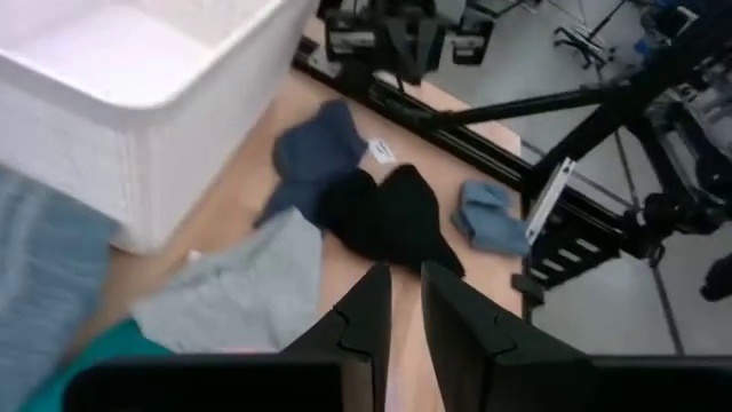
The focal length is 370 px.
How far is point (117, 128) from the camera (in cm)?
20.9
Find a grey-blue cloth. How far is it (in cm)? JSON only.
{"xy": [494, 232], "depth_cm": 55.5}
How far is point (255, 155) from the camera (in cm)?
48.7
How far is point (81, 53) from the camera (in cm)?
45.2
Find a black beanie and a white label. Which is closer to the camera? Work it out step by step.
Black beanie: at (382, 218), depth: about 45.6 cm
White label: at (382, 153), depth: about 59.0 cm
Depths: 45.6 < 59.0
Closer to the camera: black beanie
